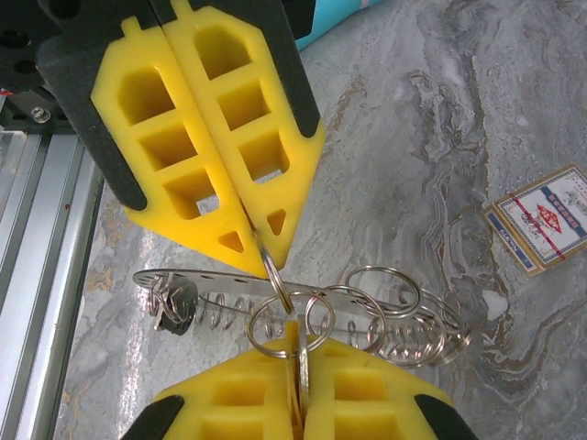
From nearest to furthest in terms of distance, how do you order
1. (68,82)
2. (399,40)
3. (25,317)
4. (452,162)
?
(68,82), (25,317), (452,162), (399,40)

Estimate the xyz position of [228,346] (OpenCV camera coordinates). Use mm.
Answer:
(-44, 83, 236)

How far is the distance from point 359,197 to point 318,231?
45 millimetres

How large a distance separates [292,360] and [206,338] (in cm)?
17.9

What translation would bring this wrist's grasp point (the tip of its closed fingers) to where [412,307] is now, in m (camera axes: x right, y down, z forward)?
(0.078, 0.023, 0.147)

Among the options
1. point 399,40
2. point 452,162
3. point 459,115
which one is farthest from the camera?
point 399,40

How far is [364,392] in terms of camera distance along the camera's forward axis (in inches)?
2.84

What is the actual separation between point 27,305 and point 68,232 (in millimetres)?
56

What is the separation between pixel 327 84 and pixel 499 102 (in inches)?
6.40

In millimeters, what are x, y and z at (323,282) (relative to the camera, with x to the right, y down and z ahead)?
(20, 45, 256)

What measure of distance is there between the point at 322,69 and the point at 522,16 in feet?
0.788

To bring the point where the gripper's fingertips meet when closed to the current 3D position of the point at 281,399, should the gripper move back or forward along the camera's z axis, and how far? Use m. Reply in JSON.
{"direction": "back", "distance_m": 0.030}

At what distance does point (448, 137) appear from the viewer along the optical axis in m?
0.315

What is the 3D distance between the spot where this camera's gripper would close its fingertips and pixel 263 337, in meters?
0.153

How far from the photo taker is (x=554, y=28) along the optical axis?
38.1 cm

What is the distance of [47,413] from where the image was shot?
0.217 metres

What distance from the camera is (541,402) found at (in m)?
0.231

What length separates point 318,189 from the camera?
0.943ft

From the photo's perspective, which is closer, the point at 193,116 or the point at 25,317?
the point at 193,116

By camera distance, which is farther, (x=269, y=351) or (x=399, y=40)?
(x=399, y=40)

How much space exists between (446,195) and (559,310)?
11.4 cm

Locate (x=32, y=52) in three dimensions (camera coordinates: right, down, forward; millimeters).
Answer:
(-66, -43, 90)

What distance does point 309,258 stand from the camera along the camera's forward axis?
0.863 feet

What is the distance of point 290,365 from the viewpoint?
0.074m

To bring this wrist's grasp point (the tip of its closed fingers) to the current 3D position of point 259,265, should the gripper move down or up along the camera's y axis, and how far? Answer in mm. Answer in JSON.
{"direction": "up", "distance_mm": 24}

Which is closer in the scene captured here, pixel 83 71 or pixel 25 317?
pixel 83 71

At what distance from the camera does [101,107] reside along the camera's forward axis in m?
0.076
